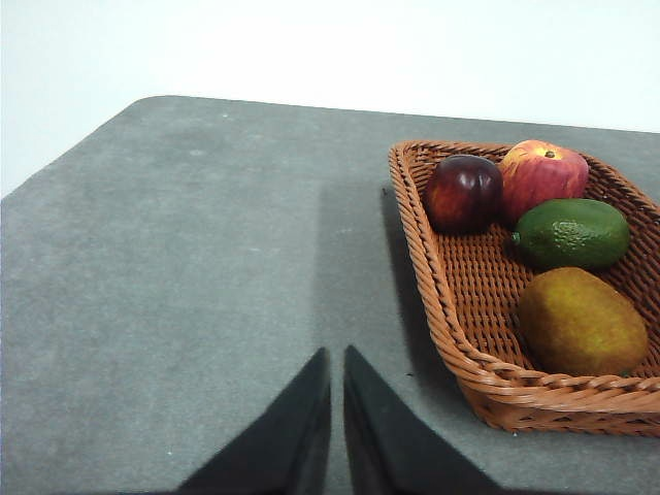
Prompt: Up or down: where is the tan fruit at pixel [583, 323] in the image relative to the red apple? Format: JSON
Response: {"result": "down"}

Prompt: The red apple is fixed. To meet it, should the tan fruit at pixel [583, 323] go farther from the camera or closer to the camera? Reply with one of those two words. Format: JSON
Response: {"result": "farther"}

Prompt: The dark purple fruit at pixel [463, 192] stays put; if you carried the tan fruit at pixel [583, 323] there, would you move it right or left across the image? Format: JSON
Response: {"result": "left"}

Prompt: Reply with right or left: which side of the dark purple fruit at pixel [463, 192] is the green fruit at pixel [572, 233] on in the image? Format: JSON
Response: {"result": "right"}

